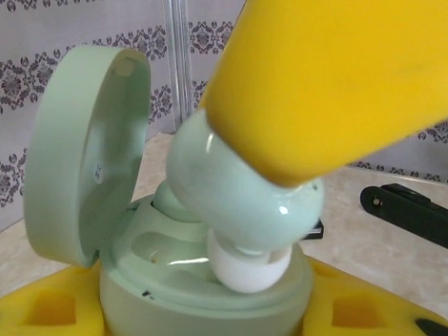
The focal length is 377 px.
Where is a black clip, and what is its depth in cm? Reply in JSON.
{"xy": [426, 218], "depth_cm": 48.2}
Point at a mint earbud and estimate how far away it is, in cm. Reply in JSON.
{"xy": [245, 196], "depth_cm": 4.5}
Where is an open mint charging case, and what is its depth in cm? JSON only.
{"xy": [198, 291], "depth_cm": 5.5}
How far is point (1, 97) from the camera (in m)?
0.53
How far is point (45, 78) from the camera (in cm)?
58.8
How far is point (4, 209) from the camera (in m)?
0.56
